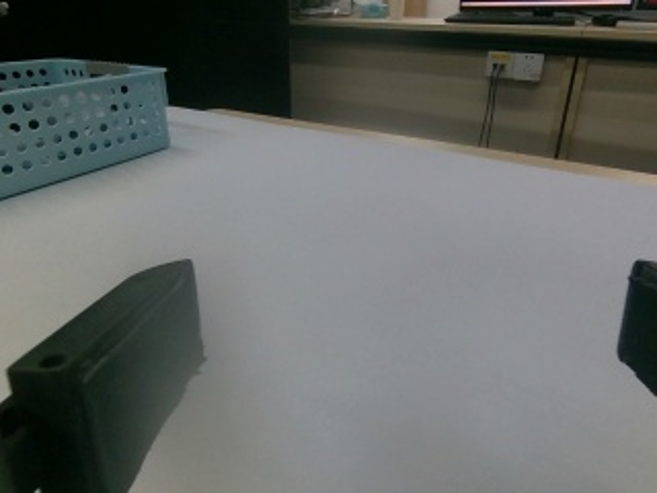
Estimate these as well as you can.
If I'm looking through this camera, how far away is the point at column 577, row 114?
Approximately 133 centimetres.
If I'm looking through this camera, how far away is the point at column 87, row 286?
Approximately 27 centimetres.
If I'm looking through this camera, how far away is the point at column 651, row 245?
Approximately 29 centimetres.
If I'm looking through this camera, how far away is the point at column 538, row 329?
Approximately 22 centimetres.
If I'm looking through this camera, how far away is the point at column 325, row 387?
Approximately 20 centimetres.
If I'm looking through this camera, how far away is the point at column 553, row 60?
Approximately 129 centimetres.
